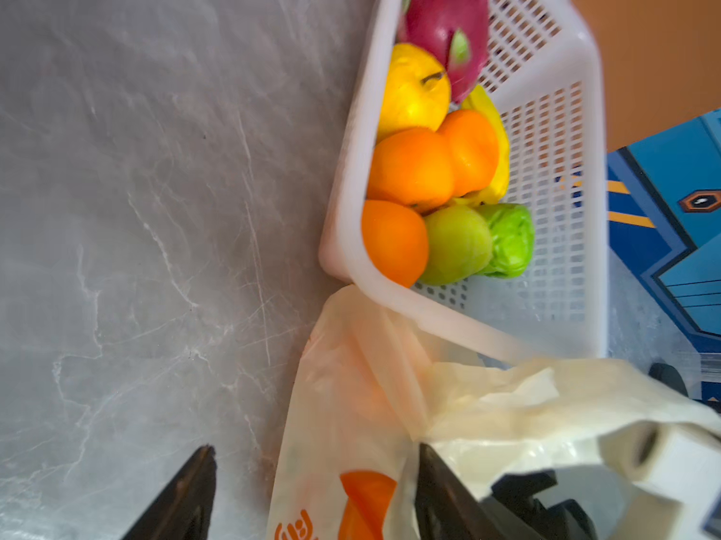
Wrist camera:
(1) End effector frame, image vertical: up or down toward the orange at (394, 231)?
Solution: up
(2) Before approaching the yellow-green fruit at (457, 227), how far must I move horizontally and vertically to be lined up in cm?
Solution: 11.3 right, then 0.8 up
(3) Left or right: which way must the jaws travel to line up with the orange at (394, 231)?
Solution: right
(4) Compute the distance from the fingertips to the white perforated basket at (540, 312). Give it in cm. Number only.
Solution: 29.2
(5) How far forward, along the gripper's axis, is the yellow-green fruit at (457, 227) from the tips of the jaws in cm? Number only.
Solution: 18.5
(6) Along the approach direction, how far must the gripper still advance to reach the orange at (394, 231) in cm? Number only.
Solution: 14.5
